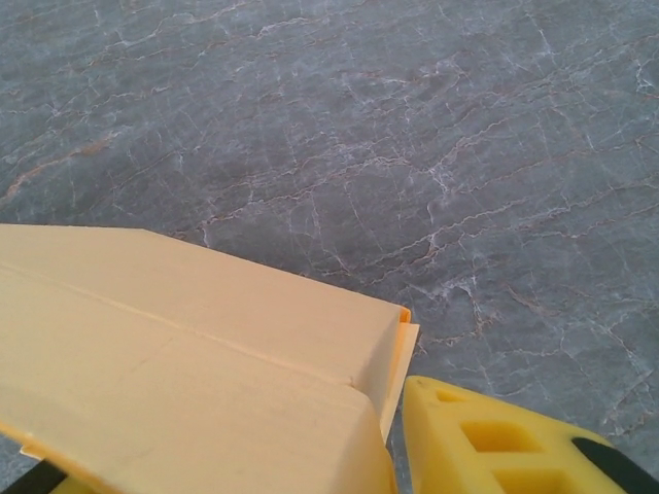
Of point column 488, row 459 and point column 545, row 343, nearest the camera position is point column 488, row 459.
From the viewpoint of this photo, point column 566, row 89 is 25.5 cm away.
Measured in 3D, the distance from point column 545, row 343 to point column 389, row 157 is 13.7 cm.
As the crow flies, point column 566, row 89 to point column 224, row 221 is 23.3 cm.
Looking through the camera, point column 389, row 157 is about 25.4 cm away.
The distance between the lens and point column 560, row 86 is 25.6 cm.
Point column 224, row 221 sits 25.3 cm from the camera.
